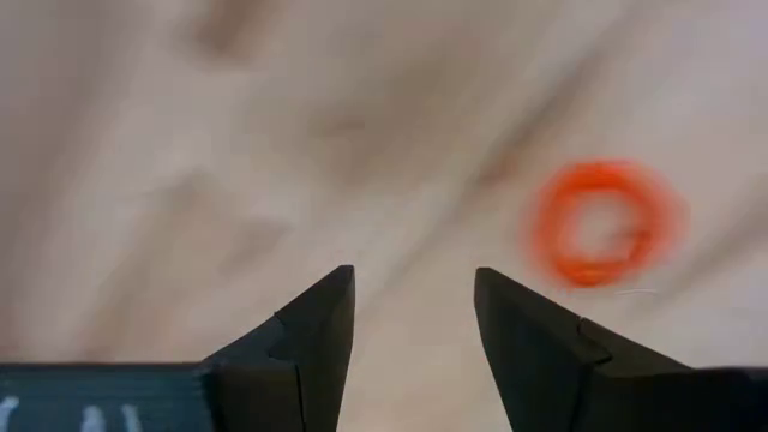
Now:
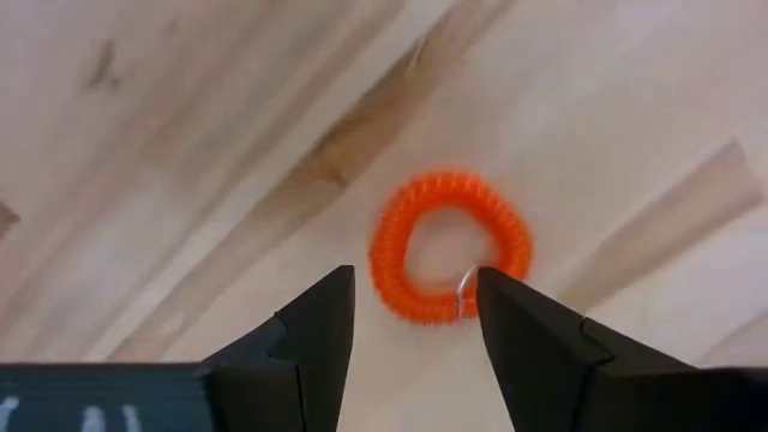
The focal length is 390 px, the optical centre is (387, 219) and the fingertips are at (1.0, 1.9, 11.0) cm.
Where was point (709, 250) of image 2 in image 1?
out of view
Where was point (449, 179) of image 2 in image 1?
[594, 172]
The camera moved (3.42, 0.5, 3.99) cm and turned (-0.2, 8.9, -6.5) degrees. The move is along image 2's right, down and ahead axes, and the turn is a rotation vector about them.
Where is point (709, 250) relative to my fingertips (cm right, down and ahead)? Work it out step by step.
Same point in image 1: out of view, so can't triangulate
Depth ≈ 14.4 cm
Right of the camera ≈ 12.1 cm
Down from the camera ≈ 1.1 cm
Offset = (right, down, depth) - fingertips = (12.1, 1.1, 14.4) - (1.0, 1.9, 11.0) = (11.1, -0.8, 3.4) cm
Would the fingertips close on that exact spot? no
